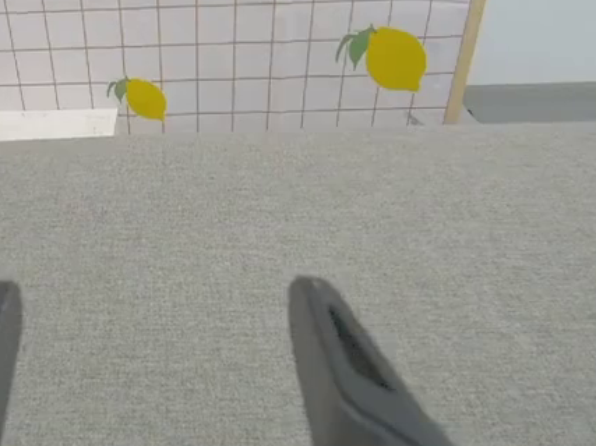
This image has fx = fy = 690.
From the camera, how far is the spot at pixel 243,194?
369 mm

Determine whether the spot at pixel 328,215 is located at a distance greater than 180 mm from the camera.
yes

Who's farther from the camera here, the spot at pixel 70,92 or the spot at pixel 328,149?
the spot at pixel 70,92

